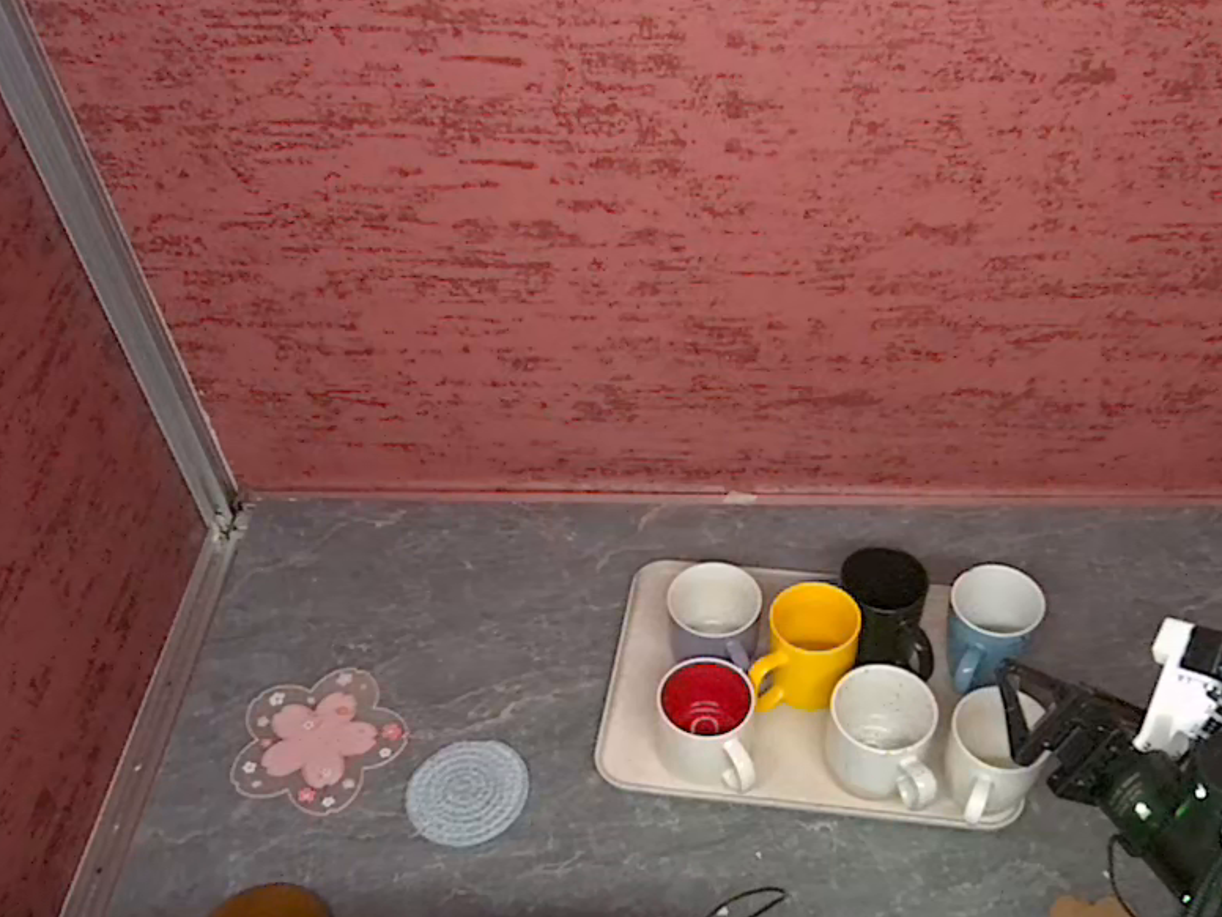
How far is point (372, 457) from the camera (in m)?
1.24
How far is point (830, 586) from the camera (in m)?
1.04
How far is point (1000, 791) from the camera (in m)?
0.93
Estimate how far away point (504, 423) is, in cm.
119.3
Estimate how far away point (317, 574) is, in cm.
118.7
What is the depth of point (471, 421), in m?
1.19
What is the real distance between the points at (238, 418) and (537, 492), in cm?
31.9
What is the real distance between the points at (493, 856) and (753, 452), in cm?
50.7
